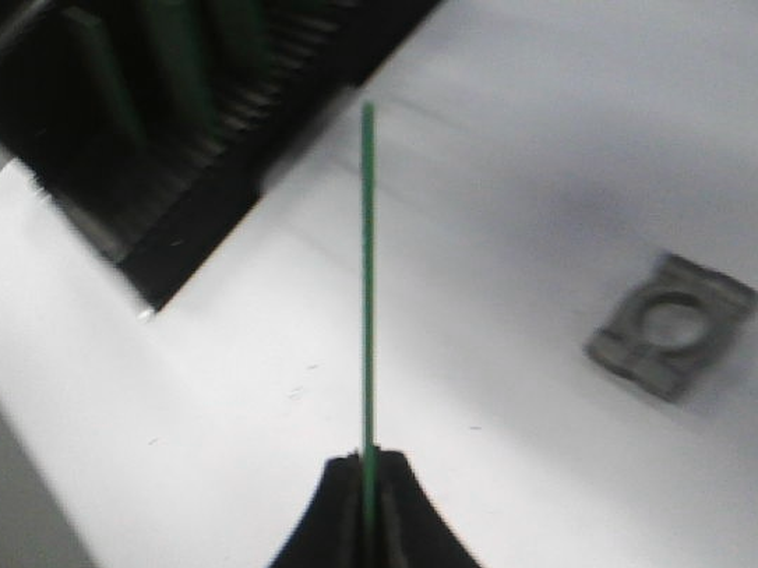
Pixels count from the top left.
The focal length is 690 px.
Give your best guess for how wide the grey clamp block is. Report lengths in centimetres.
5.3 cm
Where along the depth axis is the grey clamp block, counting from the camera, in centimetres?
27.4 cm
